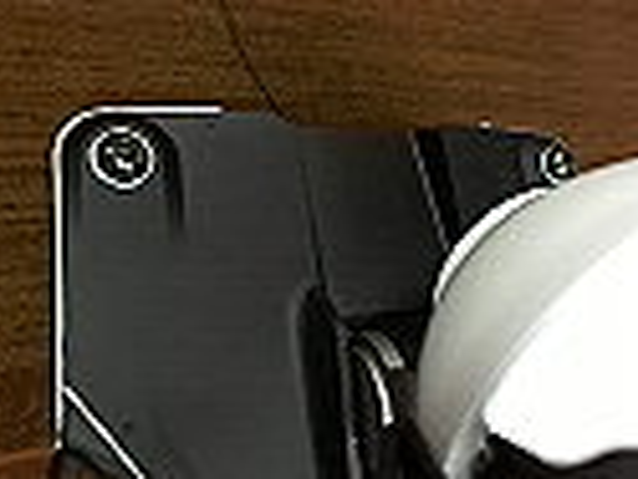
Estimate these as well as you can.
Question: How far does the camera sit from the surface at (x=308, y=354) (cm)?
Answer: 43.6 cm.

Question: I need the actual distance from the surface at (x=609, y=211) to the white bowl at (x=620, y=318), not the on-screen one. [cm]
Answer: 3.4 cm.

Question: Along the viewing direction, how far away is the white bowl at (x=620, y=318) (cm)?
Answer: 13.2 cm.

Question: Say whether the surface at (x=543, y=272) is located less than 7 cm from the camera that shot this. Return a boolean.
Answer: False

Question: The surface at (x=385, y=63) — depth (cm)?
Answer: 83.0 cm.

Question: camera to the surface at (x=375, y=236) distance pls
[cm]
Answer: 54.3 cm.

Question: depth from camera for the surface at (x=609, y=211)
[cm]
Answer: 12.3 cm.

Question: Estimate the distance that separates the surface at (x=308, y=226) and the surface at (x=308, y=354). [cm]
Answer: 12.6 cm.

